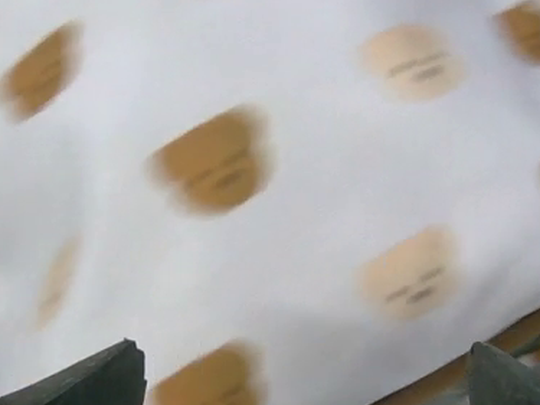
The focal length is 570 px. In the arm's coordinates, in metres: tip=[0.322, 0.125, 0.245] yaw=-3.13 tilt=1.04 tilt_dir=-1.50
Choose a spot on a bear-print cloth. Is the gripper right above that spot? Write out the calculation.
Bear-print cloth: pixel (300, 166)
Going straight down, the gripper lands at: (328, 359)
Gap right in the image ≈ -0.008 m
Gap up in the image ≈ 0.068 m
Image right, in the arm's axes = (cos(yaw), sin(yaw)) = (cos(-3.13), sin(-3.13)) = (-1.000, -0.012)
Image up, in the arm's axes = (-sin(yaw), cos(yaw)) = (0.012, -1.000)
Move = gap right · image right + gap up · image up = -0.008 · (-1.000, -0.012) + 0.068 · (0.012, -1.000) = (0.009, -0.068) m
Goal = tip + move = (0.322, 0.125) + (0.009, -0.068) = (0.331, 0.057) m
Distance to move = √(0.009² + (-0.068)²) = 0.069 m
Lined up (within 0.02 m)? 0.069 ≥ 0.02, so no
